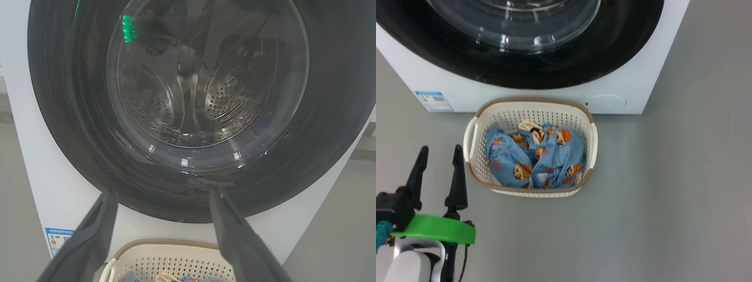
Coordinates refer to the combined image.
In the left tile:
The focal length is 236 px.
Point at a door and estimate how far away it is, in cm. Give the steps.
Position in the image: (339, 106)
Edge pixels: (38, 105), (373, 105)
Size in pixels = 373 - 38 = 335 px
True size ≈ 45.7 cm
Depth = focal length · true size / size in pixels = 236 · 45.7 / 335 = 32.2 cm
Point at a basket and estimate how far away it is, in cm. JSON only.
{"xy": [151, 254], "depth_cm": 50.3}
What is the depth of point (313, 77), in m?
0.326
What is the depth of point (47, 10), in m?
0.266
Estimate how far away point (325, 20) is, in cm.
28.2
